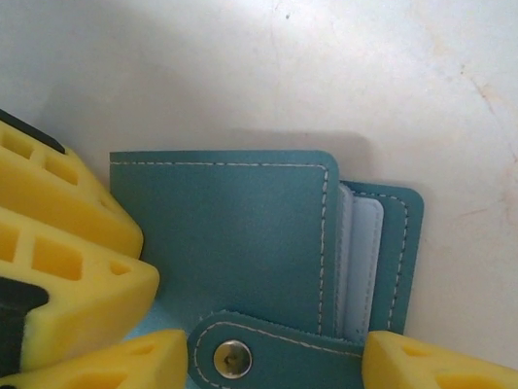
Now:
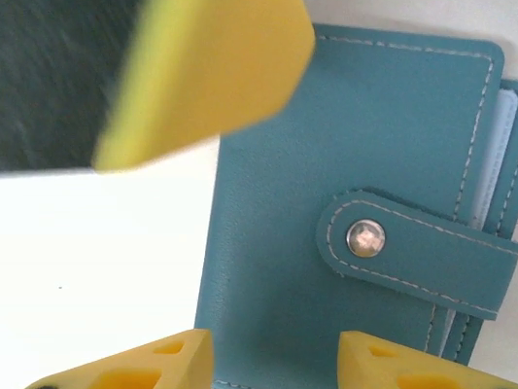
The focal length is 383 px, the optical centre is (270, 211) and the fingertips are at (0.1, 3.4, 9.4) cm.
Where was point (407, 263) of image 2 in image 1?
[277, 380]
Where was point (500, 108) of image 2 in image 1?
[364, 217]
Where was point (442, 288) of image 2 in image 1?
out of view
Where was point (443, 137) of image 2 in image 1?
[294, 250]
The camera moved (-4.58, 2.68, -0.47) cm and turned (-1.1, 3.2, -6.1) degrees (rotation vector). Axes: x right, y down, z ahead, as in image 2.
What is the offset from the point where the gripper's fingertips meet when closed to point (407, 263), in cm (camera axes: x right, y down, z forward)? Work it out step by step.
In image 1: (277, 380)
Lens distortion: small
With the camera's turn undone = (277, 380) rotated by (1.1, -3.2, 6.1) degrees = (238, 370)
Disparity in x = 238 - 407 = -169 px
Pixels from centre = 238 - 270 = -32 px
Depth = (focal length * move right - pixels from centre * move ahead) / disparity = (383 * (-4.58) - (-32) * (-0.47)) / (-169) = (-1754.14 - 15.04) / (-169) = -1769.18 / (-169) = 10.5 cm
Right of the camera = (x - centre x) * depth / focal length = (407 - 270) * 10.5 / 383 = 3.8 cm
Down from the camera = (y - centre y) * depth / focal length = (263 - 211) * 10.5 / 383 = 1.4 cm
Offset = (right, down, depth) - fingertips = (3.8, 1.4, 10.5) - (0.1, 3.4, 9.4) = (3.7, -2.0, 1.1) cm
Would the fingertips close on that exact spot? no
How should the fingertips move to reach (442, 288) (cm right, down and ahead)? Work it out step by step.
In image 1: out of view, so can't triangulate
Depth ~ 9.6 cm
Right of the camera = (x - centre x) * depth / focal length = (442 - 270) * 9.6 / 383 = 4.3 cm
Down from the camera = (y - centre y) * depth / focal length = (288 - 211) * 9.6 / 383 = 1.9 cm
Offset = (right, down, depth) - fingertips = (4.3, 1.9, 9.6) - (0.1, 3.4, 9.4) = (4.2, -1.5, 0.2) cm
Would the fingertips close on that exact spot? maybe
